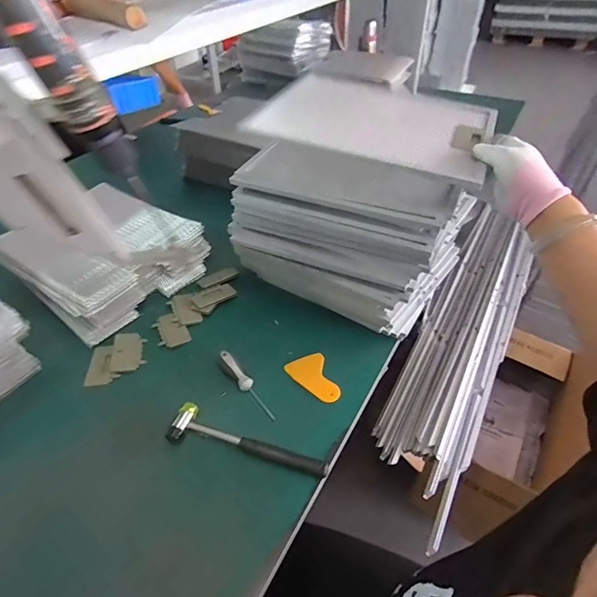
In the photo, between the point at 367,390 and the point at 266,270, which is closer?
the point at 367,390

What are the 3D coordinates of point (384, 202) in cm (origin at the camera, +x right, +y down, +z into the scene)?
(11.8, -13.3, 55.9)

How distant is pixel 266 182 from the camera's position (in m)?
0.633

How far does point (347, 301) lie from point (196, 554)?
47.3 cm

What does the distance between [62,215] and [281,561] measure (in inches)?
18.20

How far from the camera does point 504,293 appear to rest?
101.1 cm

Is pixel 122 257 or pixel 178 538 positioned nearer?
pixel 122 257

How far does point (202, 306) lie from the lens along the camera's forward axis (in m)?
0.799

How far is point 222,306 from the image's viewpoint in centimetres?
81.5

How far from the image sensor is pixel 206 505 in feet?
2.220

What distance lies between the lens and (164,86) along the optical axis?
205.1cm

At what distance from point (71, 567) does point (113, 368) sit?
0.289m

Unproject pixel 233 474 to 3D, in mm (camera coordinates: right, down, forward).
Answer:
(-112, 304, 703)

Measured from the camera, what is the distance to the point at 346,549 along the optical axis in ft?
2.017

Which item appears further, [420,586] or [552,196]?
[552,196]

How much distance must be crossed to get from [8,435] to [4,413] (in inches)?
1.75

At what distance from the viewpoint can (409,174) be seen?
517 mm

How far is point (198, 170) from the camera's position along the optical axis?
112.5 centimetres

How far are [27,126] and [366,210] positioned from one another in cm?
41.0

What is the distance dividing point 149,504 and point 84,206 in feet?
1.690

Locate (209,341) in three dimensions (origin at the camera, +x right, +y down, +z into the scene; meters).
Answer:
(-0.165, 0.079, 0.752)

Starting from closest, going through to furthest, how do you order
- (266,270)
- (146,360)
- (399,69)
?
(146,360), (266,270), (399,69)

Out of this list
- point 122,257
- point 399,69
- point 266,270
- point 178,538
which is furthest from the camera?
point 399,69
